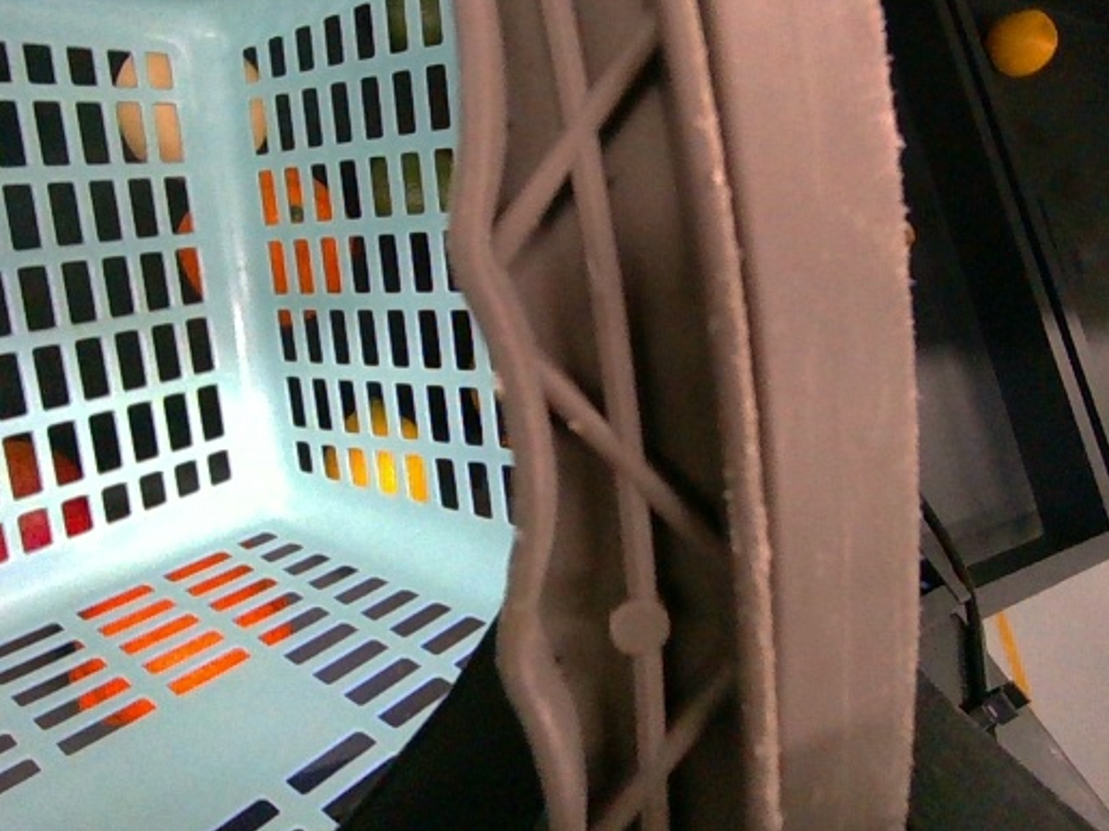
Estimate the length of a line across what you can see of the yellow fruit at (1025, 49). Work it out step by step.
Actual span ~ 7.9 cm
Endpoints: (1011, 13), (1034, 71)
Span in pixels = sqrt((1034 - 1011)**2 + (71 - 13)**2) = 62 px
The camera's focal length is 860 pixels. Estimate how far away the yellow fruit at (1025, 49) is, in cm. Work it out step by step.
Depth = focal length * actual span / span in pixels = 860 * 7.9 / 62 = 109.6 cm
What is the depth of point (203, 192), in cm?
32.4
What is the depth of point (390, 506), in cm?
31.3
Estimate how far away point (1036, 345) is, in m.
0.886
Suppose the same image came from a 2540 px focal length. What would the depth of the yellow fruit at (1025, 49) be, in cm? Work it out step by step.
Depth = focal length * actual span / span in pixels = 2540 * 7.9 / 62 = 323.6 cm
